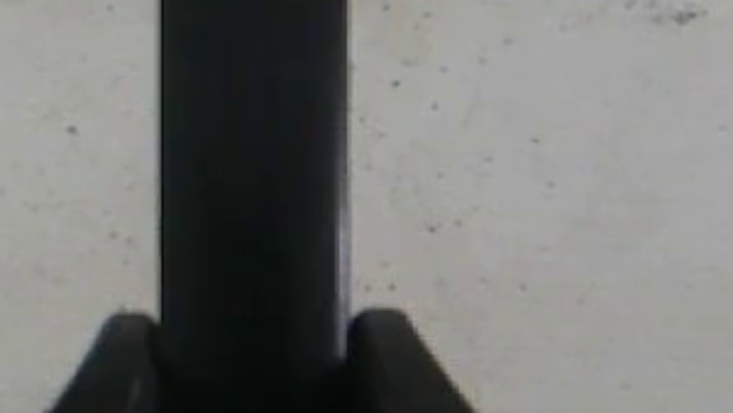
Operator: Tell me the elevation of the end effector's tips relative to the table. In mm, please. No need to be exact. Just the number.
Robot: 52
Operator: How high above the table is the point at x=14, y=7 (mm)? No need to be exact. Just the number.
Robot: 0
